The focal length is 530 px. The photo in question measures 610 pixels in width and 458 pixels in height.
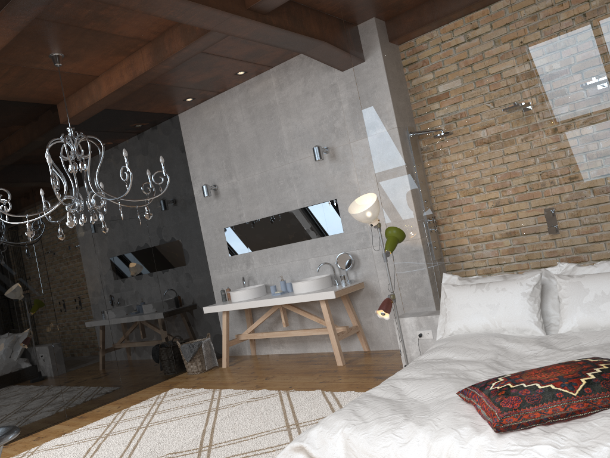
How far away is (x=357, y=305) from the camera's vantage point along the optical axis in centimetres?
578

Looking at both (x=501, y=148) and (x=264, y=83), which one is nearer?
(x=501, y=148)

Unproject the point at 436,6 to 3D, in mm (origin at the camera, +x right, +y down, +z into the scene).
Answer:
(1057, -1791, 4253)

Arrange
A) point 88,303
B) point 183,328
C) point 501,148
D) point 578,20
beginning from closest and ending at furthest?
point 578,20
point 501,148
point 88,303
point 183,328

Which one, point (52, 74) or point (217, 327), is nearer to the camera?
point (52, 74)

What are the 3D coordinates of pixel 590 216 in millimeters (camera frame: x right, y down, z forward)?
(2016, -91, 3736)

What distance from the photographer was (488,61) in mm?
4048

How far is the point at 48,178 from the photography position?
5699mm

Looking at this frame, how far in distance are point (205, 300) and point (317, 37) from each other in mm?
3804

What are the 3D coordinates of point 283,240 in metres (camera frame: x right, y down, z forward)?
(-0.25, 0.14, 6.32)

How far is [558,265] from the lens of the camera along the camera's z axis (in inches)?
146

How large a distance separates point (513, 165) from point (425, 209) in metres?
0.80

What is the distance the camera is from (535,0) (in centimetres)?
381

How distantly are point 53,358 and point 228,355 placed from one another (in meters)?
1.94

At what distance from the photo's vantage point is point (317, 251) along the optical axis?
6.04 m

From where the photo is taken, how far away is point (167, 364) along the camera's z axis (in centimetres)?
643

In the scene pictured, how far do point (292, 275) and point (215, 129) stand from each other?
217cm

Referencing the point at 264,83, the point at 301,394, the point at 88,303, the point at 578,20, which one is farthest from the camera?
the point at 264,83

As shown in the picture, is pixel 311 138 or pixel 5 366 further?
pixel 311 138

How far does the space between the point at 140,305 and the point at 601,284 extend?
16.0 feet

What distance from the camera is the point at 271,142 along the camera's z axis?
20.6 ft

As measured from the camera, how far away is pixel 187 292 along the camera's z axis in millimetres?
6859

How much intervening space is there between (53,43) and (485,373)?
4210 millimetres
